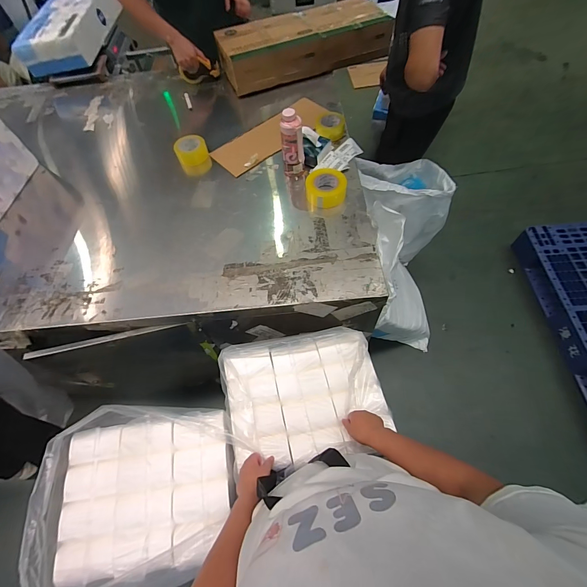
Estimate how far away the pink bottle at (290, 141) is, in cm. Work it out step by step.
Edges: (289, 107), (295, 175)
Actual size ~ 22.5 cm
Size in pixels = sqrt((295 - 289)**2 + (175 - 107)**2) = 68 px
Focal length ~ 310 px
Distance = focal length * actual size / size in pixels = 310 * 22.5 / 68 = 102.6 cm
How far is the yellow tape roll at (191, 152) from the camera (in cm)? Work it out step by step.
Edges: (174, 150), (208, 151)
Actual size ~ 13.1 cm
Size in pixels = sqrt((208 - 174)**2 + (151 - 150)**2) = 34 px
Distance = focal length * actual size / size in pixels = 310 * 13.1 / 34 = 119.4 cm
